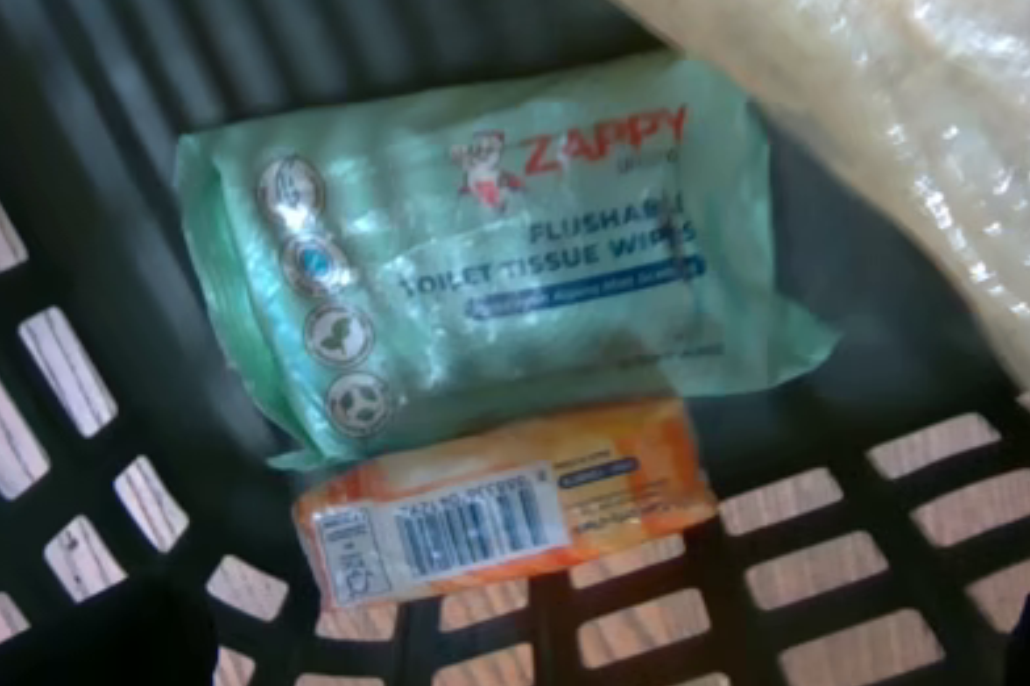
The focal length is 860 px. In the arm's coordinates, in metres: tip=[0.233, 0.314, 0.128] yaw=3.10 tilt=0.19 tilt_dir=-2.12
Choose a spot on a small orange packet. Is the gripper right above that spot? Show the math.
Small orange packet: at (500, 511)
Spot straight below the gripper: (560, 367)
Error right in the image ~ -0.012 m
Error up in the image ~ -0.018 m
Image right, in the arm's axes = (cos(yaw), sin(yaw)) = (cos(3.10), sin(3.10)) = (-0.999, 0.042)
Image up, in the arm's axes = (-sin(yaw), cos(yaw)) = (-0.042, -0.999)
Move = error right * image right + error up * image up = -0.012 * (-0.999, 0.042) + (-0.018) * (-0.042, -0.999) = (0.013, 0.017) m
New position = tip + move = (0.233, 0.314) + (0.013, 0.017) = (0.246, 0.331) m
Length of the move = sqrt(0.013**2 + 0.017**2) = 0.021 m
Lined up (within 0.02 m)? 0.021 >= 0.02, so no
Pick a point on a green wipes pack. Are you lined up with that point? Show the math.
Green wipes pack: at (497, 245)
Spot straight below the gripper: (560, 367)
Error right in the image ~ -0.012 m
Error up in the image ~ 0.026 m
Image right, in the arm's axes = (cos(yaw), sin(yaw)) = (cos(3.10), sin(3.10)) = (-0.999, 0.042)
Image up, in the arm's axes = (-sin(yaw), cos(yaw)) = (-0.042, -0.999)
Move = error right * image right + error up * image up = -0.012 * (-0.999, 0.042) + 0.026 * (-0.042, -0.999) = (0.011, -0.026) m
New position = tip + move = (0.233, 0.314) + (0.011, -0.026) = (0.244, 0.288) m
Length of the move = sqrt(0.011**2 + (-0.026)**2) = 0.028 m
Lined up (within 0.02 m)? 0.028 >= 0.02, so no
